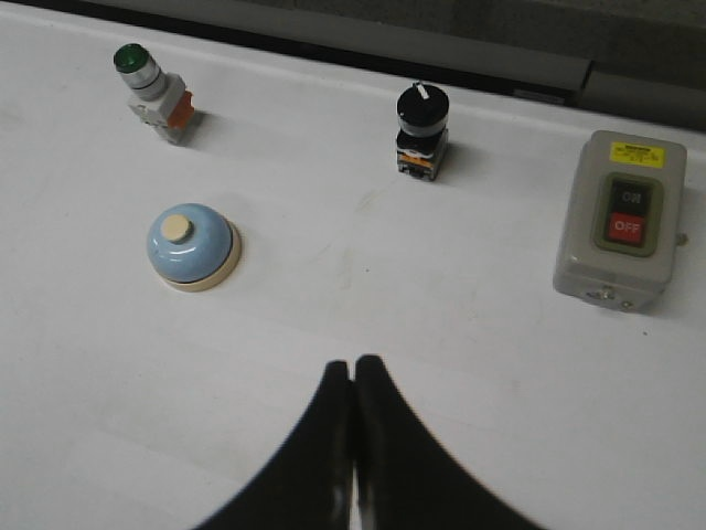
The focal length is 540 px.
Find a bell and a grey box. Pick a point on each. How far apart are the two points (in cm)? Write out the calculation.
Bell: at (193, 244), depth ≈ 36.9 cm
Grey box: at (619, 219), depth ≈ 32.2 cm
Gap in the image plane ≈ 26.5 cm
Depth gap = 36.9 − 32.2 = 4.7 cm
Total distance = √(gap in the image plane² + depth gap²) = √(26.5² + 4.7²) = 26.9 cm
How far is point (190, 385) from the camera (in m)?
0.362
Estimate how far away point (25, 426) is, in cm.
36.1
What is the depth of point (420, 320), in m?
0.364
